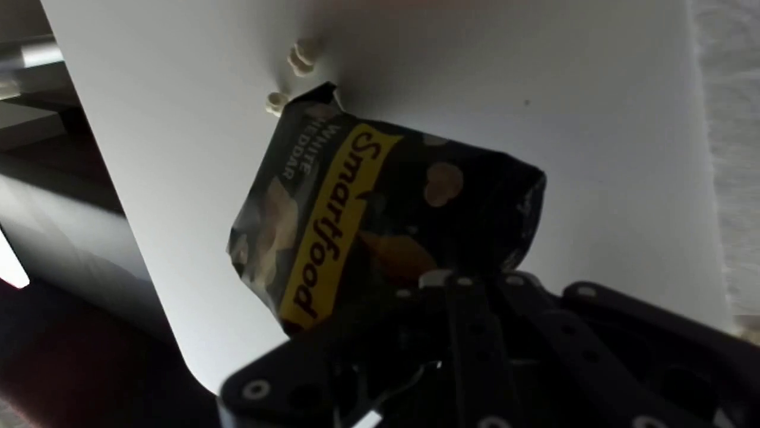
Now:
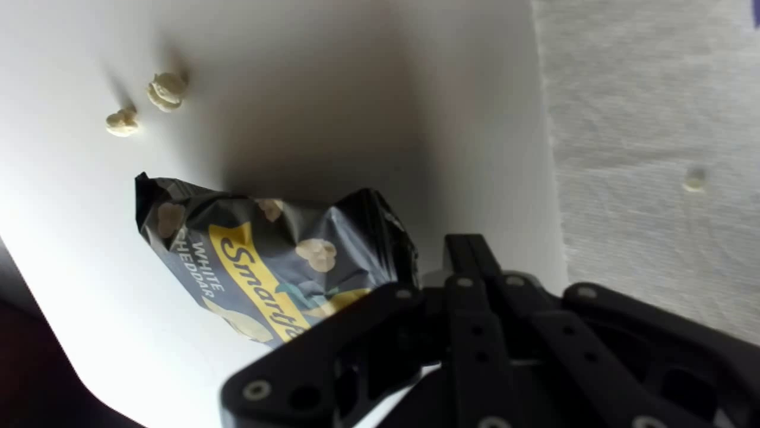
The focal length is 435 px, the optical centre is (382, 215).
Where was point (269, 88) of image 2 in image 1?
[402, 41]
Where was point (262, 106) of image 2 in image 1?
[394, 60]
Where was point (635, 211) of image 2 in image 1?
out of view
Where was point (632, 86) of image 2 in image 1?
out of view
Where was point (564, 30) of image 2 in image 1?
out of view
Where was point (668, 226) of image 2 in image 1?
out of view
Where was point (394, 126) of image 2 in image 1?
[527, 59]
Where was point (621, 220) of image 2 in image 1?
out of view
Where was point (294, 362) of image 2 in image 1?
on the gripper
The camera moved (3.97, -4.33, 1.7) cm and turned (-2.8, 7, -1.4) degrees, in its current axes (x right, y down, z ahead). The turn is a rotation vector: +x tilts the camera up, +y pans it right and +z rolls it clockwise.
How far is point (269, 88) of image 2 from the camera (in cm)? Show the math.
Same point in image 1: (402, 41)
Lens distortion: small
Corrected for the turn = (402, 41) rotated by (2.8, -7, 1.4) degrees = (353, 15)
Disparity in x = 353 - 269 = 84 px
Pixels from centre = 353 - 382 = -29 px
Depth = (focal length · move right - pixels from centre · move ahead) / disparity = (435 · 3.97 - (-29) · 1.7) / 84 = (1726.95 - (-49.3)) / 84 = 1776.25 / 84 = 21.1 cm
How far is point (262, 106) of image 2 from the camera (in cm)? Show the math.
Same point in image 1: (394, 60)
Lens distortion: small
Corrected for the turn = (394, 60) rotated by (2.8, -7, 1.4) degrees = (345, 35)
Disparity in x = 345 - 262 = 83 px
Pixels from centre = 345 - 382 = -37 px
Depth = (focal length · move right - pixels from centre · move ahead) / disparity = (435 · 3.97 - (-37) · 1.7) / 83 = (1726.95 - (-62.9)) / 83 = 1789.85 / 83 = 21.6 cm
